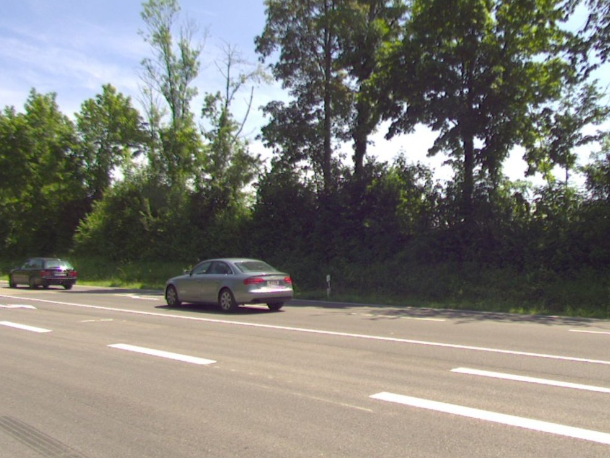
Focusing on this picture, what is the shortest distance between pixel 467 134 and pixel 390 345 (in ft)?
51.9

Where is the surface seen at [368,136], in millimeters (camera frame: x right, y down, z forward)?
(3143, -4341, 30015)

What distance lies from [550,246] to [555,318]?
556 cm

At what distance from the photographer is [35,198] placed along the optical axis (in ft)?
184

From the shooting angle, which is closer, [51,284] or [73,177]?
[51,284]

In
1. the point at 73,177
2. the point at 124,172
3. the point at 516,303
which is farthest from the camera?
the point at 73,177

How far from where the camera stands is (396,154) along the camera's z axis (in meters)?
28.0

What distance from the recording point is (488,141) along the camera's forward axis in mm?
24352

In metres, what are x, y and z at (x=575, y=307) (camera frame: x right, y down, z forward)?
(8.52, 2.39, 18.54)

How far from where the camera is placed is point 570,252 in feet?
66.4

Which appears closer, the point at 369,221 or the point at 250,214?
the point at 369,221

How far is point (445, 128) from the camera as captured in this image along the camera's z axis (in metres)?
24.9

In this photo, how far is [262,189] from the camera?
34.0 metres

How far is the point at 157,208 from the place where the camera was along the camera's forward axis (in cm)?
4250

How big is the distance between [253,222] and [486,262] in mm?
14616

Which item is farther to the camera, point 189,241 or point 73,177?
point 73,177

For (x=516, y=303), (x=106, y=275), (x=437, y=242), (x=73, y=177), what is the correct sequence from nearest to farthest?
1. (x=516, y=303)
2. (x=437, y=242)
3. (x=106, y=275)
4. (x=73, y=177)

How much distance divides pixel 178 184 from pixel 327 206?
1511cm

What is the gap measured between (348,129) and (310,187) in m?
4.82

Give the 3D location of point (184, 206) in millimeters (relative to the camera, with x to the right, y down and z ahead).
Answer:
(-6984, -1290, 37916)

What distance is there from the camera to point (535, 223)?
2172 cm

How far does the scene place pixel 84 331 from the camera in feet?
45.4

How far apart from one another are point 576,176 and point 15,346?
20077 millimetres
